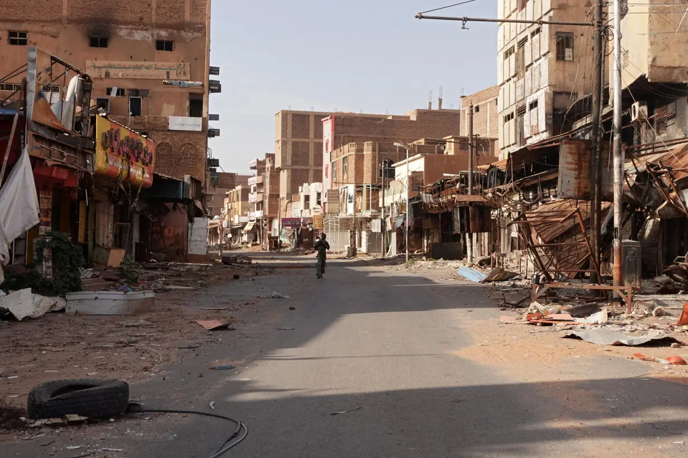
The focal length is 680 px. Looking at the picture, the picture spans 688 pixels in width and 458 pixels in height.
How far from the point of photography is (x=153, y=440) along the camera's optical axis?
17.1ft

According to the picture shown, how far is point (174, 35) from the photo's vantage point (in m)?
45.6

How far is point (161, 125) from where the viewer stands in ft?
147

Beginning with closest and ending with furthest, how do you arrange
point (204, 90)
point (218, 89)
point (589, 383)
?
point (589, 383) → point (204, 90) → point (218, 89)

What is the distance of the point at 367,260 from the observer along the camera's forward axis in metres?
55.2

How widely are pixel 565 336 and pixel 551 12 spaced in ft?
92.6

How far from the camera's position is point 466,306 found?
16641 millimetres

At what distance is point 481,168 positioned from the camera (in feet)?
114

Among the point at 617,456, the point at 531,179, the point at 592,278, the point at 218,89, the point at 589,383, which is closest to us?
the point at 617,456

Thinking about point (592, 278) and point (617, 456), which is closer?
point (617, 456)

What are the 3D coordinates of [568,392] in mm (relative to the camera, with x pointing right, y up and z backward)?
(2249, -1642, -6852)

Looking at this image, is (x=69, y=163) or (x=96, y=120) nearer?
(x=69, y=163)

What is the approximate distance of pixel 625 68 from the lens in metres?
27.0

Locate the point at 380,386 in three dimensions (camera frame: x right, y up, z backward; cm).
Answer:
(38, -165, -713)

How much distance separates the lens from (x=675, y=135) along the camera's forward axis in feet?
80.6

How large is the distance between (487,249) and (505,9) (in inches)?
575

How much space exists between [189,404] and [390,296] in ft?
44.1

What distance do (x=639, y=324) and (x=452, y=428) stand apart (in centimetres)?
834

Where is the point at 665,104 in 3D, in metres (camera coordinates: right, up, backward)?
(12.25, 4.76, -25.98)

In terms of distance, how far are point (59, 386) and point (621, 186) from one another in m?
13.4

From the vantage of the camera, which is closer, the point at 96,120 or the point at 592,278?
the point at 592,278

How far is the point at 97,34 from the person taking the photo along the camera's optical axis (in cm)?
4484

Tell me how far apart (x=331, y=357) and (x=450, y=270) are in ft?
93.2
